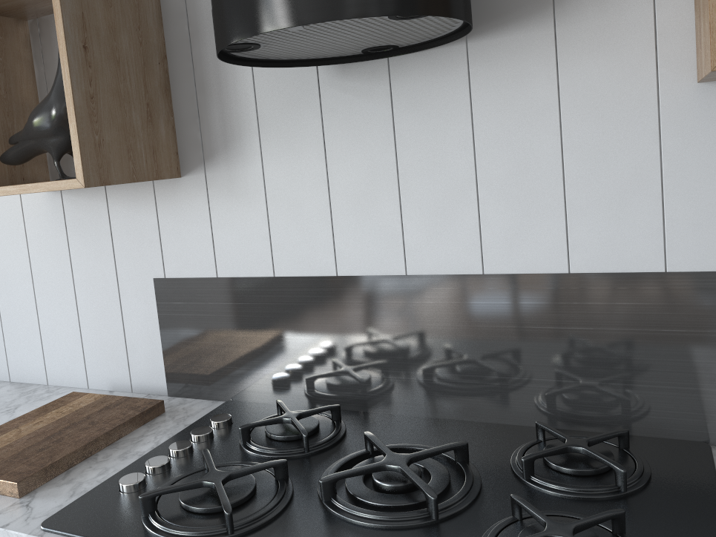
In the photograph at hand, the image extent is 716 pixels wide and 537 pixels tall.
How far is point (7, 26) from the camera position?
153 cm

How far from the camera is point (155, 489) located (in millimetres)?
1054

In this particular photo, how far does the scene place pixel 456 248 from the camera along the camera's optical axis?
1267 mm

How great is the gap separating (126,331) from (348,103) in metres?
0.82

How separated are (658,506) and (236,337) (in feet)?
2.95

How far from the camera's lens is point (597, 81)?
112 centimetres

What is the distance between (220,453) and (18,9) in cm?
113

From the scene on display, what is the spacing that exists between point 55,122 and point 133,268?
1.34 ft

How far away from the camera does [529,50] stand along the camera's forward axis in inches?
45.1

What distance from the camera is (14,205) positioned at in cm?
172

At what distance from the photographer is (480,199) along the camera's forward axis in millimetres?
1232

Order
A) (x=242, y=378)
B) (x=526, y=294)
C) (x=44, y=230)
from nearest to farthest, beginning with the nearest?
(x=526, y=294) → (x=242, y=378) → (x=44, y=230)

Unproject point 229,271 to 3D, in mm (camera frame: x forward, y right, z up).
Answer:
(1484, -293, -8)

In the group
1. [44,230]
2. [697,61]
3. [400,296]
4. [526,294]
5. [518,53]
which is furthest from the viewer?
[44,230]

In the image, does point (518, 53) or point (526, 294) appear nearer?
point (518, 53)

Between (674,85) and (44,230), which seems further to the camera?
(44,230)

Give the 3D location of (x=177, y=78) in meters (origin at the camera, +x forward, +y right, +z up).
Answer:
(1.44, -0.41, 0.43)

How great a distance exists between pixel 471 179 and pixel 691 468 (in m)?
0.59

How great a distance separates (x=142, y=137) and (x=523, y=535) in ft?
3.41

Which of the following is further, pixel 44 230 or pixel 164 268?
pixel 44 230

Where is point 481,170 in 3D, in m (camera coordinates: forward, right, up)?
(1.22, 0.23, 0.18)

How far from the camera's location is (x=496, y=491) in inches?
41.6

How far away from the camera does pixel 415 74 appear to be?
123 centimetres
